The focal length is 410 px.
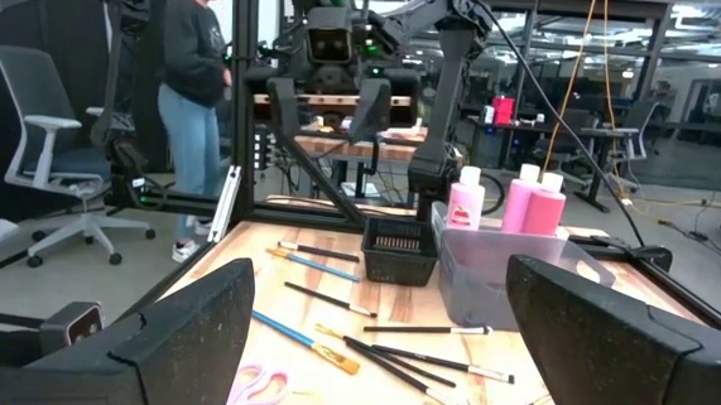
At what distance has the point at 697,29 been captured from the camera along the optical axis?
427.5cm

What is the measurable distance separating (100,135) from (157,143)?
10.213 feet

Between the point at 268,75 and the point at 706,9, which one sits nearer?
the point at 268,75

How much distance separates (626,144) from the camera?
429.8cm

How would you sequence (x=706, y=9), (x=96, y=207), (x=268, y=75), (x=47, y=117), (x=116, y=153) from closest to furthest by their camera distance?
(x=268, y=75) < (x=116, y=153) < (x=47, y=117) < (x=96, y=207) < (x=706, y=9)

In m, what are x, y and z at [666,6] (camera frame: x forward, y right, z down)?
(4.211, 3.075, -1.968)

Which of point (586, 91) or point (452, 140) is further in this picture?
point (586, 91)

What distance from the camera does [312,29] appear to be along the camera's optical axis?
0.407 meters

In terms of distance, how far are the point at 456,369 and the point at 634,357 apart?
392mm

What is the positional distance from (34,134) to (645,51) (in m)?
5.260

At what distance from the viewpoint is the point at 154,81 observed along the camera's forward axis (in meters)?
3.411

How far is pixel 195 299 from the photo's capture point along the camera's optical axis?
0.262ft

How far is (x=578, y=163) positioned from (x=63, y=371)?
17.449 feet

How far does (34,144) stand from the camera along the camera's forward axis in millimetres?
2030

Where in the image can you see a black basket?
(400, 251)

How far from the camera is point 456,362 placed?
43.9 centimetres

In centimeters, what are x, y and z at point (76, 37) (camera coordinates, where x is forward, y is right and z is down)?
(271.1, -188.9, -110.0)

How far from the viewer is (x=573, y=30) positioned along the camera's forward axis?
175.02 inches
